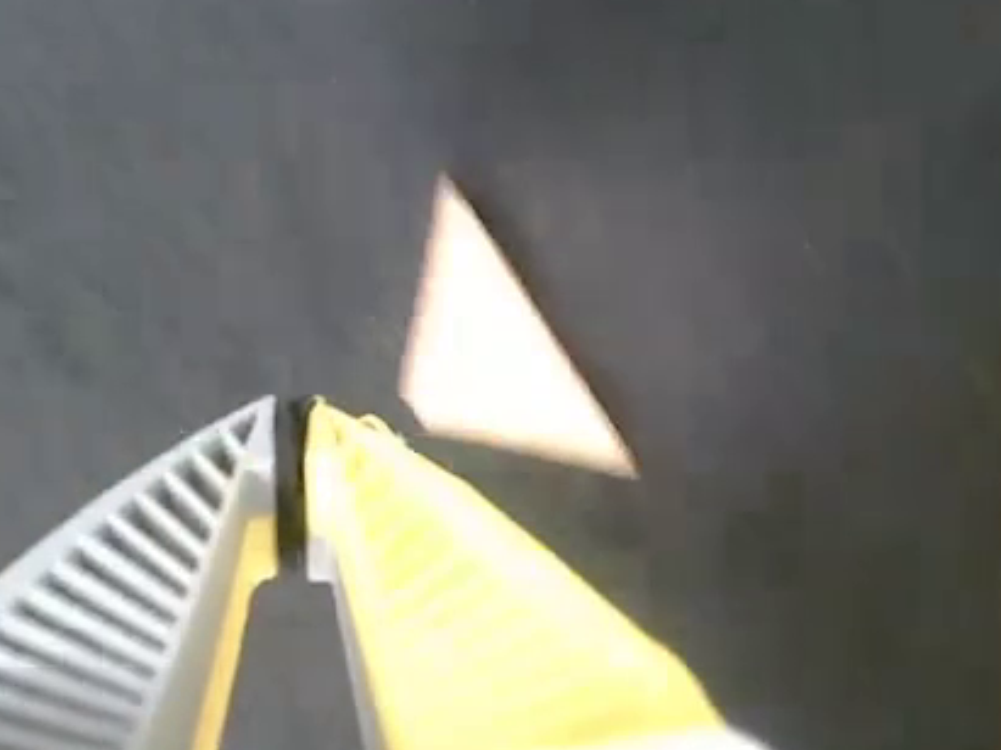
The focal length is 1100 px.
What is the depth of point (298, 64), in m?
0.159
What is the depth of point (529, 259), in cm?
16.6
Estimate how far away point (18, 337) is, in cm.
17.2
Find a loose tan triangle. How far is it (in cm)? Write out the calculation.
Pixel: (502, 359)
Edge pixels: (410, 407), (543, 322)
Size in pixels = sqrt((543 - 410)^2 + (407 - 322)^2) = 158 px
Physical size: about 2.5 cm
Depth = focal length * physical size / size in pixels = 1100 * 2.5 / 158 = 17.4 cm
